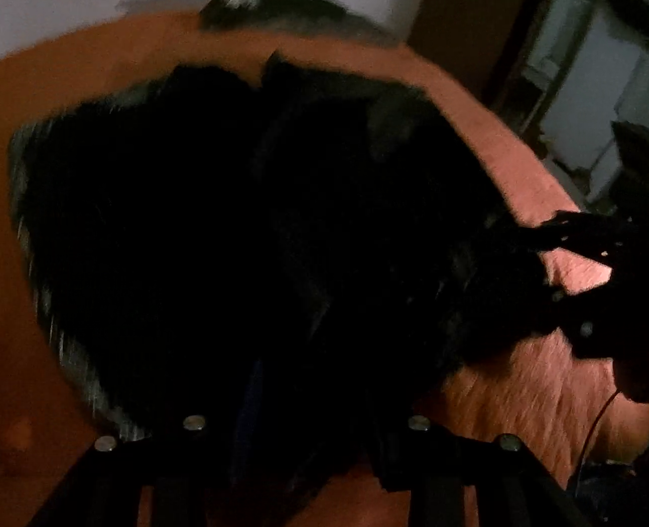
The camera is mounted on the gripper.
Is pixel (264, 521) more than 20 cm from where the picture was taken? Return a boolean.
False
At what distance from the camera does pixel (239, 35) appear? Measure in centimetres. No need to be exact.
Its depth is about 49 cm.
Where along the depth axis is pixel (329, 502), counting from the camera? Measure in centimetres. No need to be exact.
It's roughly 11 cm from the lens.
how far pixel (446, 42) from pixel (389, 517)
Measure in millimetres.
roughly 1522 mm
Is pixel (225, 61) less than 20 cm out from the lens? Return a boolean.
False
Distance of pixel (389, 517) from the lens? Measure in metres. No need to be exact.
I'd say 0.11 m.
